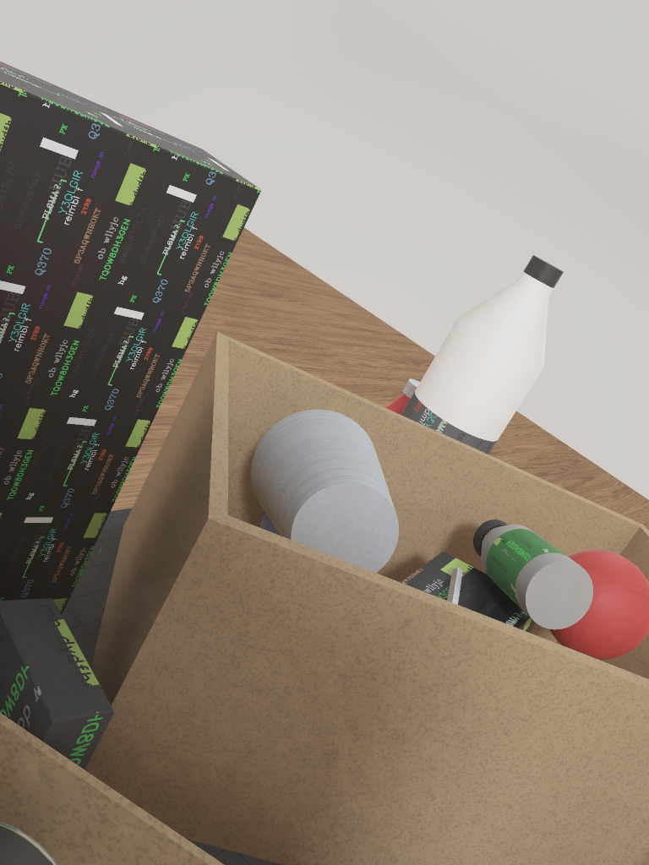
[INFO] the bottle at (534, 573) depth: 48 centimetres
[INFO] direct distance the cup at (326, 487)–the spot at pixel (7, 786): 20 centimetres
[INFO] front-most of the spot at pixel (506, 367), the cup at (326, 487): The cup at (326, 487)
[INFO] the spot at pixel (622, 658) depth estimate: 63 centimetres
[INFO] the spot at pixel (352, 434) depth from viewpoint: 52 centimetres
